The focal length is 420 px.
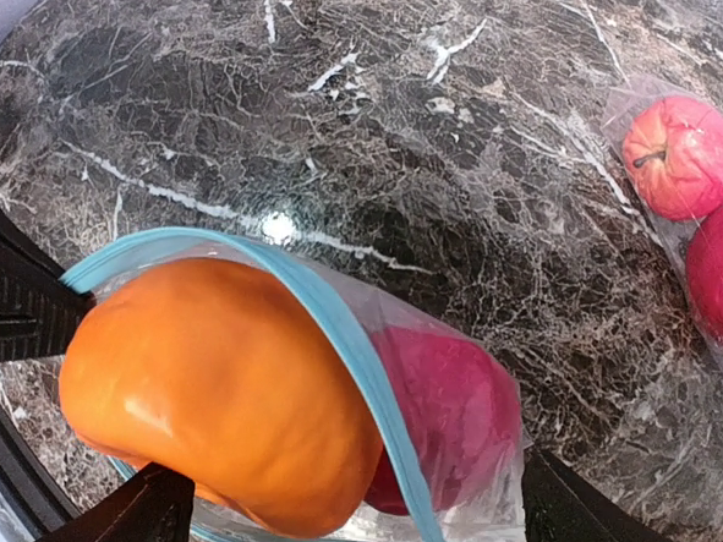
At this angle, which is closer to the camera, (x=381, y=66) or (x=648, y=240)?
(x=648, y=240)

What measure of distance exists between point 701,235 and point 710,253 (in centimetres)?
1.5

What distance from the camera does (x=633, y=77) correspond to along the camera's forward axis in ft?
0.720

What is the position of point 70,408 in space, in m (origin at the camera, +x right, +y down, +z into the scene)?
(-0.066, 0.031, 0.076)

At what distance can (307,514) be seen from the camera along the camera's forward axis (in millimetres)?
82

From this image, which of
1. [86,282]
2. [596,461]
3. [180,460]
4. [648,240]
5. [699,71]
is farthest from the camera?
[699,71]

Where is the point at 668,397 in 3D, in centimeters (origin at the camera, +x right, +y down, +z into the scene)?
(16.5, 6.8, 17.7)

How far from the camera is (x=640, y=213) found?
0.200 m

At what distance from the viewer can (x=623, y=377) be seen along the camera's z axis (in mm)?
182

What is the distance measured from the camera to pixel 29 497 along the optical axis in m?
0.194

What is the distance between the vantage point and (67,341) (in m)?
0.095

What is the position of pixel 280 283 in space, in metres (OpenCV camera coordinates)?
(-0.018, 0.003, 0.092)

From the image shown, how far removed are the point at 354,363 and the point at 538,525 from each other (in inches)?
2.41

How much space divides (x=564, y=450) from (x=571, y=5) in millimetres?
293

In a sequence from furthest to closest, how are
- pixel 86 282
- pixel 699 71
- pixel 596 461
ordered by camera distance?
pixel 699 71 > pixel 596 461 > pixel 86 282

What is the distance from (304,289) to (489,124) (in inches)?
7.09

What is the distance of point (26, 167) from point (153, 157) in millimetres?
136

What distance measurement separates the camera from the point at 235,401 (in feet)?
0.246

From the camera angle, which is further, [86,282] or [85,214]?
[85,214]

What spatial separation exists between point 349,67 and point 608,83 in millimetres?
168

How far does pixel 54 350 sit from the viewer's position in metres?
0.094

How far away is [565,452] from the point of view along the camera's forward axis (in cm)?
17.8
